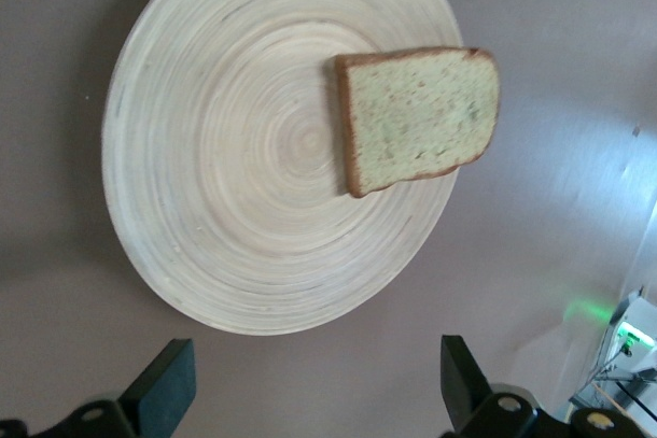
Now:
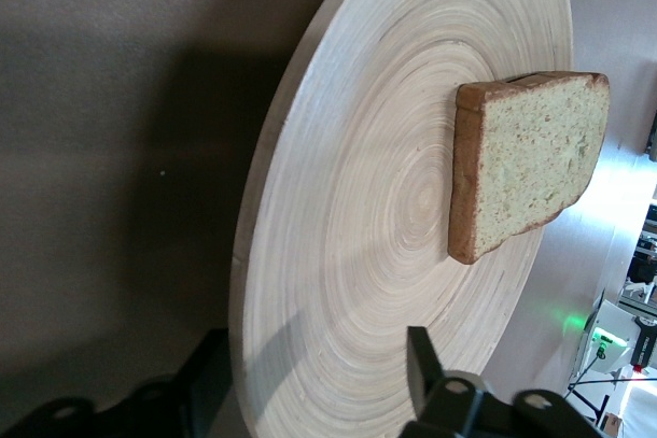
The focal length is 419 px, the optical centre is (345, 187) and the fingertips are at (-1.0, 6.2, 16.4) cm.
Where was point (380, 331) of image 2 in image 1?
[269, 234]
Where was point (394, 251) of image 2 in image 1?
[280, 176]
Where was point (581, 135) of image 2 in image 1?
[467, 101]
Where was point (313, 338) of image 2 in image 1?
[190, 215]
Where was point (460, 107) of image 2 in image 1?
[336, 71]
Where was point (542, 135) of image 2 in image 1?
[418, 97]
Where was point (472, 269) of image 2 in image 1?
[376, 208]
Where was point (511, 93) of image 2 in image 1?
[373, 61]
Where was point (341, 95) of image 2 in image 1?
[186, 54]
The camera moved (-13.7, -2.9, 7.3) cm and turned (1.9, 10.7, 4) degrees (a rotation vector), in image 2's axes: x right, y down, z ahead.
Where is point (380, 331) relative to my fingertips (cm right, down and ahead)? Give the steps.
Match in image 1: (269, 234)
Lens distortion: small
Without the rotation = (269, 234) rotated by (-1.9, -10.7, -4) degrees = (188, 259)
Shift in x = 188 − 380 = -192 px
Pixels from centre = 188 − 345 = -157 px
Depth = (focal length × move right − pixels from centre × move ahead) ÷ shift = (419 × (-13.7) − (-157) × 7.3) ÷ (-192) = (-5740.3 − (-1146.1)) ÷ (-192) = -4594.2 ÷ (-192) = 23.9 cm
Right of the camera = (x − centre x) × depth ÷ focal length = (380 − 345) × 23.9 ÷ 419 = 2.0 cm
Down from the camera = (y − centre y) × depth ÷ focal length = (331 − 187) × 23.9 ÷ 419 = 8.2 cm
Offset = (right, down, depth) − fingertips = (2.0, 8.2, 23.9) − (-1.0, 6.2, 16.4) = (3.0, 2.0, 7.5) cm
Would closing now pinch that exact spot? no
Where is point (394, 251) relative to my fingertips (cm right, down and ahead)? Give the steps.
Match in image 1: (280, 176)
Lens distortion: small
Without the rotation = (280, 176) rotated by (-1.9, -10.7, -4) degrees = (196, 197)
Shift in x = 196 − 394 = -198 px
Pixels from centre = 196 − 345 = -149 px
Depth = (focal length × move right − pixels from centre × move ahead) ÷ shift = (419 × (-13.7) − (-149) × 7.3) ÷ (-198) = (-5740.3 − (-1087.7)) ÷ (-198) = -4652.6 ÷ (-198) = 23.5 cm
Right of the camera = (x − centre x) × depth ÷ focal length = (394 − 345) × 23.5 ÷ 419 = 2.7 cm
Down from the camera = (y − centre y) × depth ÷ focal length = (251 − 187) × 23.5 ÷ 419 = 3.6 cm
Offset = (right, down, depth) − fingertips = (2.7, 3.6, 23.5) − (-1.0, 6.2, 16.4) = (3.7, -2.6, 7.1) cm
Would closing now pinch that exact spot? no
